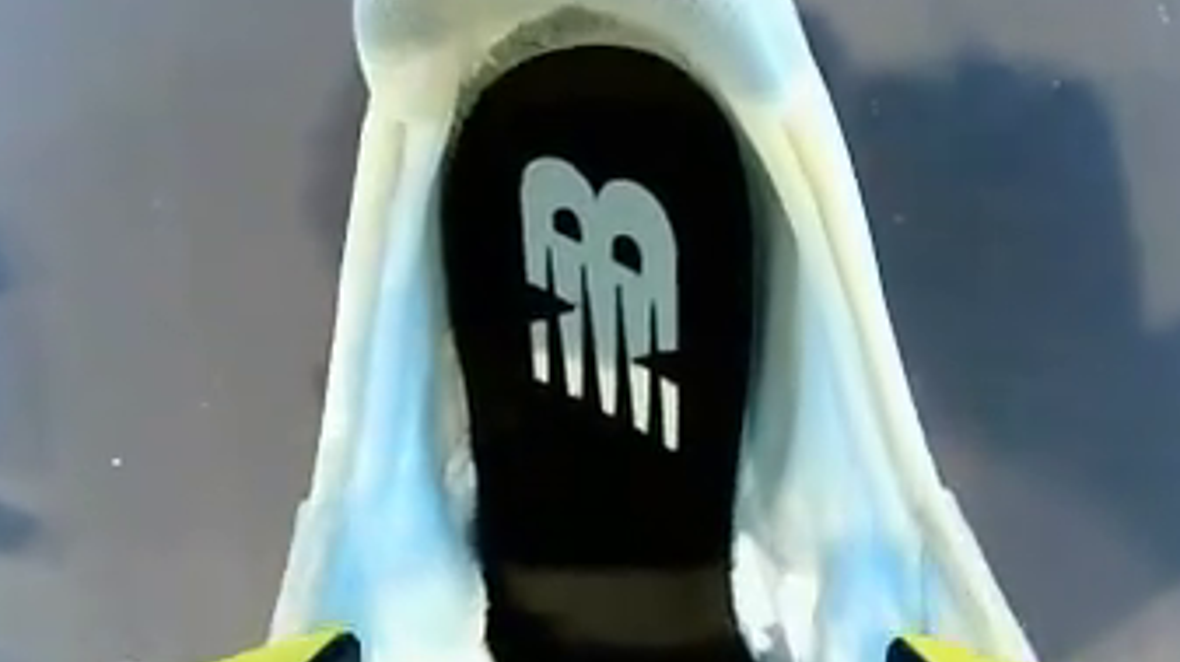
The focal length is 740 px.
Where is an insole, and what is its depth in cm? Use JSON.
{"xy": [565, 345], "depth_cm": 14.6}
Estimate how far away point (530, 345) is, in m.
0.146
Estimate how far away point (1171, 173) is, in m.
0.169
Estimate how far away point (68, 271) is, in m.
0.189
